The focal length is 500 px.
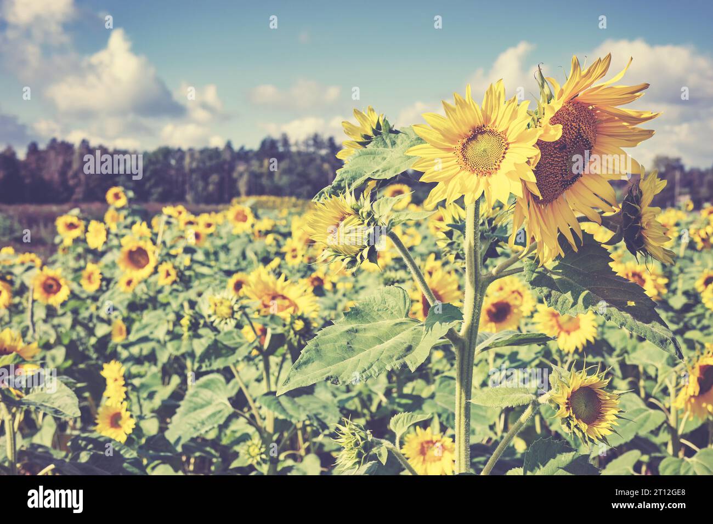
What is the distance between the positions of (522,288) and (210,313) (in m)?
2.07

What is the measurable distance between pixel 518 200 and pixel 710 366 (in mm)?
2120

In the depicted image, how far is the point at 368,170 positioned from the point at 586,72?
57 centimetres

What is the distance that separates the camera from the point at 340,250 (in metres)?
1.32

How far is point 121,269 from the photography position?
18.0ft

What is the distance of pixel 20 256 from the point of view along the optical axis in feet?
20.5

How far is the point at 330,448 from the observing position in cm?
305

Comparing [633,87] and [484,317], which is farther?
[484,317]

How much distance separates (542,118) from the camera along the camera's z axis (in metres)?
1.13

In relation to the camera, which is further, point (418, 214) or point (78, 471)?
point (78, 471)

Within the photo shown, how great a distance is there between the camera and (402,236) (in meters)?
6.28

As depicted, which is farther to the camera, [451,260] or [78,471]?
[78,471]

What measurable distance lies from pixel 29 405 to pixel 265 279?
126 centimetres

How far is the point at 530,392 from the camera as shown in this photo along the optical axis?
1416mm

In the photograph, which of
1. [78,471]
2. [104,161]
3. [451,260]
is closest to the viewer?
[451,260]

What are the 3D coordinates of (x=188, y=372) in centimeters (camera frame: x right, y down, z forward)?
(-119, 78, 357)

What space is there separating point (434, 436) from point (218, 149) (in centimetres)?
4521

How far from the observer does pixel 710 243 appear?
19.4ft

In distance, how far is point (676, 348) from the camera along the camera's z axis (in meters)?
1.12

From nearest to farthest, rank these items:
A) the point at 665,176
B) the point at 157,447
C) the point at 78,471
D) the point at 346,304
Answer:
the point at 78,471 → the point at 157,447 → the point at 346,304 → the point at 665,176

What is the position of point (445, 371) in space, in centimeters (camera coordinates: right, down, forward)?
(52, 64, 291)

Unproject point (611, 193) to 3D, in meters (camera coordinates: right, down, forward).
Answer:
(0.62, -0.17, 1.23)

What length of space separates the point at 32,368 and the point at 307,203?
29724mm
